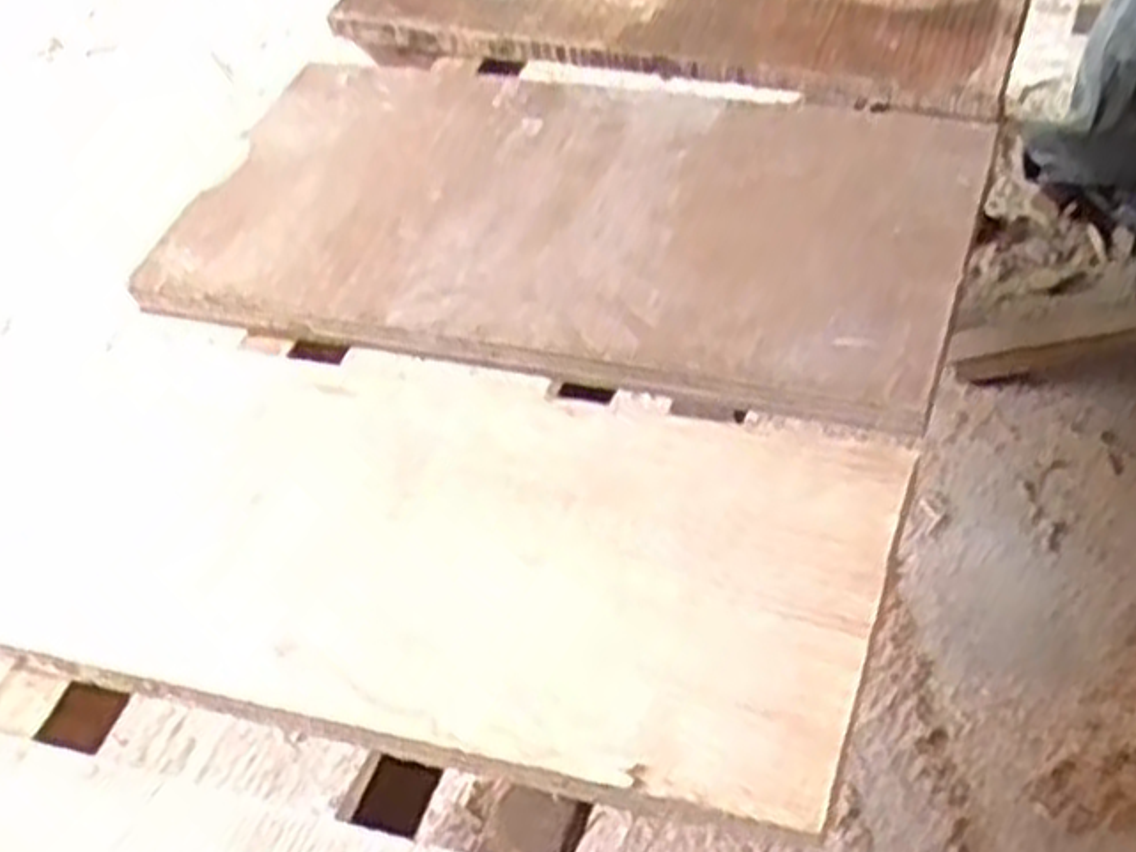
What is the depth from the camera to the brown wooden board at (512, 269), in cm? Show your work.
Edge pixels: (186, 210), (951, 329)
Physical size across the line of sight: about 33.6 cm
Apparent size = sqrt((951 - 186)^2 + (329 - 210)^2) = 774 px
Focal length: about 1320 px
Distance from the camera = focal length * physical size / apparent size = 1320 * 33.6 / 774 = 57.3 cm
